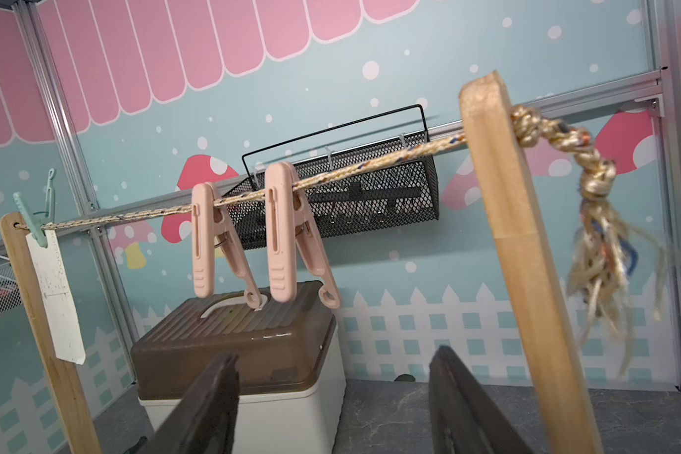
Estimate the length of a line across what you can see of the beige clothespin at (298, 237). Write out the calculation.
Real span ≈ 2.6 cm
Endpoints: (267, 248), (318, 231)
Span in pixels = sqrt((318 - 267)^2 + (248 - 231)^2) = 54 px
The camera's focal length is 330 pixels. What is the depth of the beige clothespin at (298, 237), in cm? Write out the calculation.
Depth = focal length * real span / span in pixels = 330 * 2.6 / 54 = 15.9 cm
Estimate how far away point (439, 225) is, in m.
0.615
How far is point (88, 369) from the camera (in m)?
0.842
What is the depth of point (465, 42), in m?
0.544
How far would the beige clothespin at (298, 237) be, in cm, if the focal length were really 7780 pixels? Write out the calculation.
Depth = focal length * real span / span in pixels = 7780 * 2.6 / 54 = 374.6 cm
